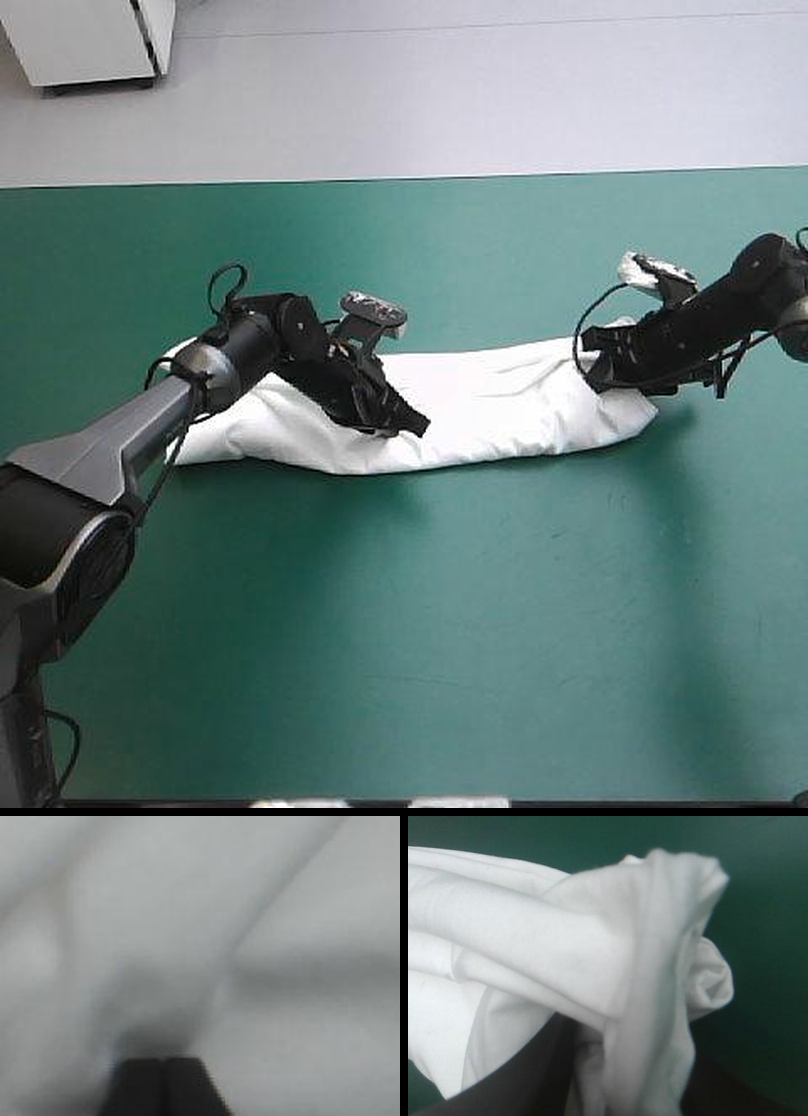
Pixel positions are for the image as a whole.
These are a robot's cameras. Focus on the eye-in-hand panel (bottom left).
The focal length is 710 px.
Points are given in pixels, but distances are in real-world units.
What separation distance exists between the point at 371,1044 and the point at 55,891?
0.203 ft

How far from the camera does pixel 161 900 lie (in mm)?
116

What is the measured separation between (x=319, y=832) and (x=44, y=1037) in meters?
0.059

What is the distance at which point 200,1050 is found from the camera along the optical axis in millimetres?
123

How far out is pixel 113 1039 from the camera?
11.7 cm

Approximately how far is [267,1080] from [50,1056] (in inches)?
1.48

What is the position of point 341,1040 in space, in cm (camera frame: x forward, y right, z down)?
(12.9, 2.5, 1.3)

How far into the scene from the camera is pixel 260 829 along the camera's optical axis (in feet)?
0.399

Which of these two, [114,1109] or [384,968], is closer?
[114,1109]

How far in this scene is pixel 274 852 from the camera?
12.3 cm

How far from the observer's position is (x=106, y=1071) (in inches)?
4.62

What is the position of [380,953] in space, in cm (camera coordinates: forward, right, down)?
(12.9, 3.2, -0.2)

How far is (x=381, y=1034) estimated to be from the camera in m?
0.131

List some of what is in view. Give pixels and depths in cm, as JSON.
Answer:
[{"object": "T-shirt", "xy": [135, 831], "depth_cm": 11.7}]

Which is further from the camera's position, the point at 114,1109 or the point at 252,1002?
the point at 252,1002

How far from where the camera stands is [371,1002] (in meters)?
0.131
